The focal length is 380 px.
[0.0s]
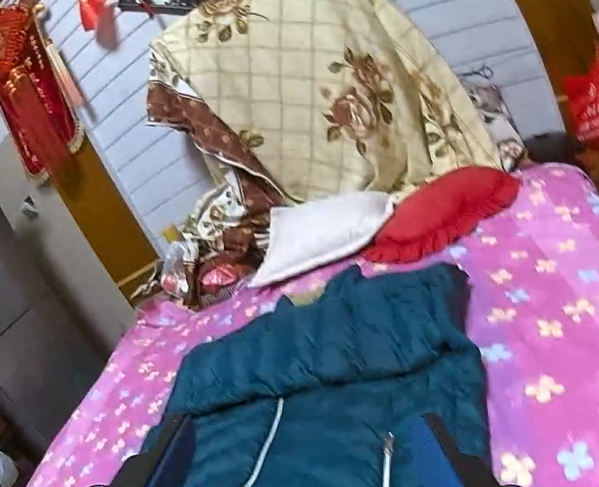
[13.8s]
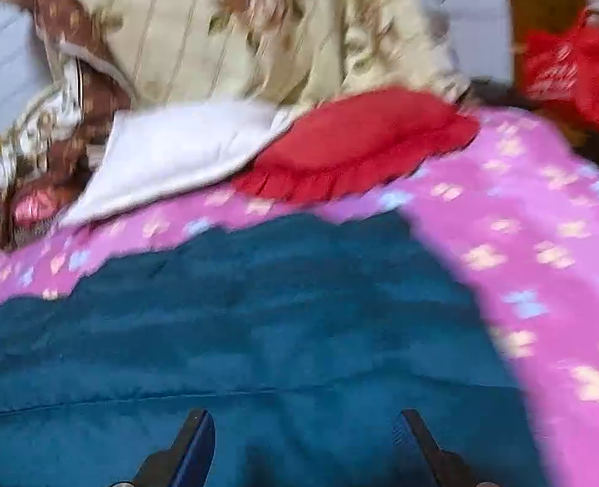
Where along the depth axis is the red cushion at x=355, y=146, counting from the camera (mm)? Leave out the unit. 509
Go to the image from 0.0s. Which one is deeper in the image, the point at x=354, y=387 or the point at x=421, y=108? point at x=421, y=108
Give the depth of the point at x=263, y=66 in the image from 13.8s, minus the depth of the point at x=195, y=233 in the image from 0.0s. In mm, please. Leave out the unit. -531
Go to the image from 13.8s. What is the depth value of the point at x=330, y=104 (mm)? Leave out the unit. 589
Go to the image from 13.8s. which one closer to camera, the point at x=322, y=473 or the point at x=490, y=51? point at x=322, y=473
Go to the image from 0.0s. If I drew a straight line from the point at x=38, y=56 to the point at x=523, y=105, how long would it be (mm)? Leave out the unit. 2022
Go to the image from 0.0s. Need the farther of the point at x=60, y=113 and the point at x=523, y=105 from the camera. point at x=60, y=113
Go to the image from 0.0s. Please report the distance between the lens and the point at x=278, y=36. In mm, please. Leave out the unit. 1092
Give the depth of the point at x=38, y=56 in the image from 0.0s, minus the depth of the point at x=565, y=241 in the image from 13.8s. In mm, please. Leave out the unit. 938
